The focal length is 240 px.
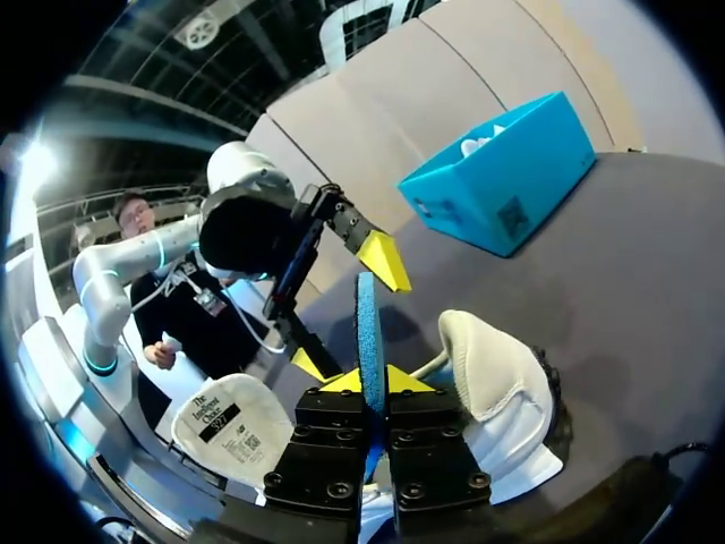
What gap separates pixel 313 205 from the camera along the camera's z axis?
0.553 ft

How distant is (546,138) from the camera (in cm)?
23.7

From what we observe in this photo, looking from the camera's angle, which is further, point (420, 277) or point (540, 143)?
point (420, 277)

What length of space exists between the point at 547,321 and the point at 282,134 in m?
1.733

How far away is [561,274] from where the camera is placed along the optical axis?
197 mm

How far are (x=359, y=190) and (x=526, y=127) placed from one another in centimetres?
139.8

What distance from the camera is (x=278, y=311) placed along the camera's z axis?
202 millimetres

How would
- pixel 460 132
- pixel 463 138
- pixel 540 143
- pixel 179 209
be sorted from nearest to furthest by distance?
1. pixel 540 143
2. pixel 463 138
3. pixel 460 132
4. pixel 179 209

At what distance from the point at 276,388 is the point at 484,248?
52.6 centimetres

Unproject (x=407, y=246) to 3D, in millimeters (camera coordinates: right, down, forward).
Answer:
(75, -85, 622)

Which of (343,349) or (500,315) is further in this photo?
(343,349)

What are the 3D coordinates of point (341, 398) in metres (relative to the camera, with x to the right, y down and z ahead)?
(-0.014, 0.045, 0.081)

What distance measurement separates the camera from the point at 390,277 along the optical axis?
0.447 feet

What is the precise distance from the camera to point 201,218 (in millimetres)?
142

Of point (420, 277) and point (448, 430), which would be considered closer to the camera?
point (448, 430)

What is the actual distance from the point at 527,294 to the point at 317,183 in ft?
4.968

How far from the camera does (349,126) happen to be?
1.420 m

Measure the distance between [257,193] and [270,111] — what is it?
5.471ft

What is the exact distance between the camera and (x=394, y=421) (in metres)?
0.071

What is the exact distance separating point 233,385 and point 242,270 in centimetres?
10.2

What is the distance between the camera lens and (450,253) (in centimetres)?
41.6

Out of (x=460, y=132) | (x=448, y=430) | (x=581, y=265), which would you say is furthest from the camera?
(x=460, y=132)

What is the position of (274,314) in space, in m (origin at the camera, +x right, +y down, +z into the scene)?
(-0.095, 0.033, 0.202)
